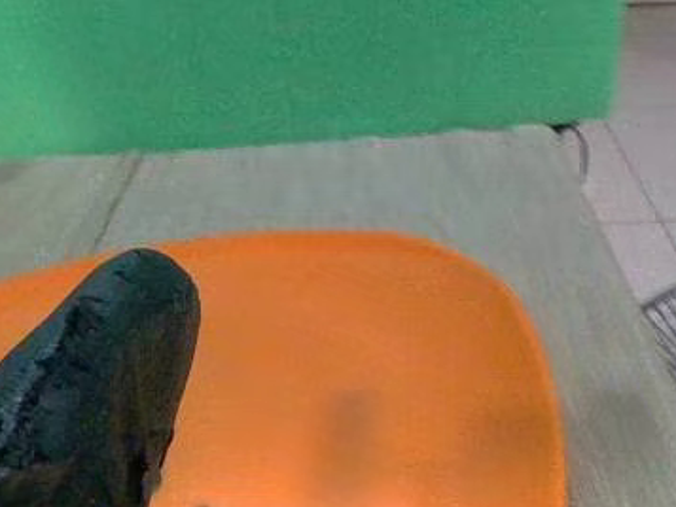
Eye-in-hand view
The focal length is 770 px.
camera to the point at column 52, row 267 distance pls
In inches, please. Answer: about 12.5 in
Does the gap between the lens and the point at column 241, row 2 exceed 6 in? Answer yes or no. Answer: yes
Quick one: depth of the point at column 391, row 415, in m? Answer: about 0.243 m
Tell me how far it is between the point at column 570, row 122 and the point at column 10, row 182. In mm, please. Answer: about 292 mm
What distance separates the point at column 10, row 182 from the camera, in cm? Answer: about 41.0 cm
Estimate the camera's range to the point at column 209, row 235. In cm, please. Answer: about 35.0 cm
